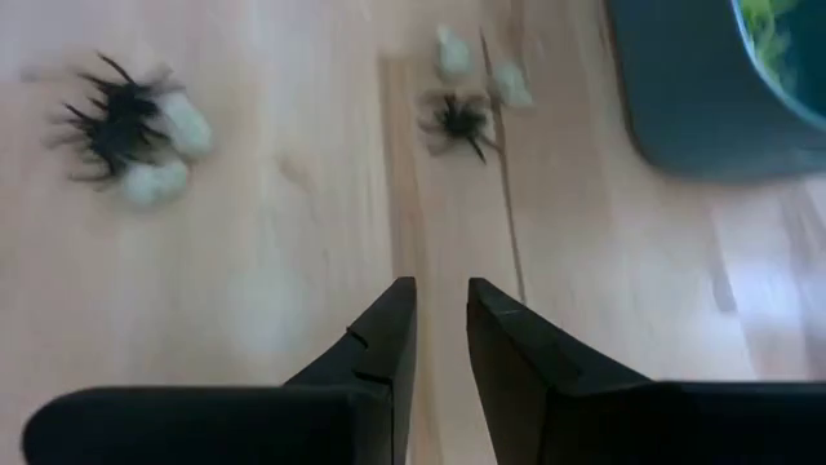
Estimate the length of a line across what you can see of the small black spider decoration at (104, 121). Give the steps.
True span ≈ 3.3 cm
Edges: (70, 111), (165, 140)
Span in pixels = sqrt((165 - 70)^2 + (140 - 111)^2) = 99 px
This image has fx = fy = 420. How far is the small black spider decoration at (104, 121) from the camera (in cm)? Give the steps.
Distance from the camera = focal length * true span / span in pixels = 420 * 3.3 / 99 = 14.0 cm
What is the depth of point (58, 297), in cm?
12.4
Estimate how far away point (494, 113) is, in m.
0.165
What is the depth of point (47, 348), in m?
0.121
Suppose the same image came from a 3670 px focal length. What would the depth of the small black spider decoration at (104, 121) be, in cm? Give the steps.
Distance from the camera = focal length * true span / span in pixels = 3670 * 3.3 / 99 = 122.3 cm
